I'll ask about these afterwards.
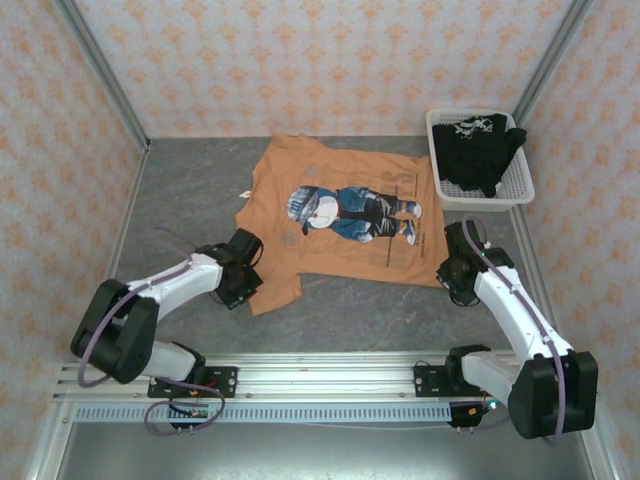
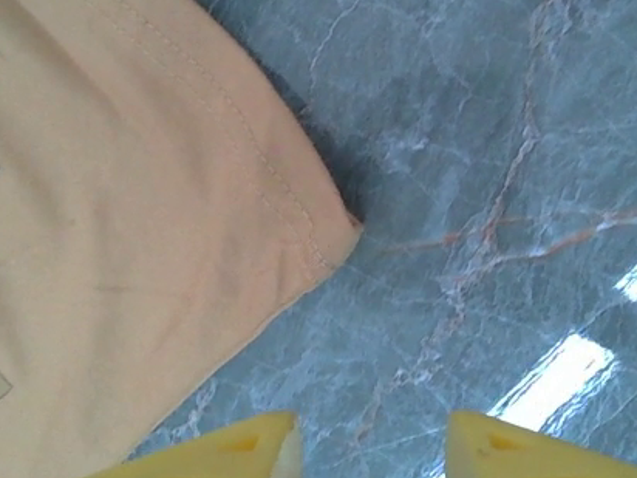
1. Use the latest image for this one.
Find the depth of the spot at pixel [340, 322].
~6.5 inches.
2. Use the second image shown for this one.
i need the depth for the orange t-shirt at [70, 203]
~6.9 inches.
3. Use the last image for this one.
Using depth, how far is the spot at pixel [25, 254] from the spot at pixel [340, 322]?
~3.7 inches.
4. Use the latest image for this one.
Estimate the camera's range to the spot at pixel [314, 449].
~6.9 inches.
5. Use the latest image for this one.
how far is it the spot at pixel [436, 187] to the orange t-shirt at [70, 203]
~4.0 inches.
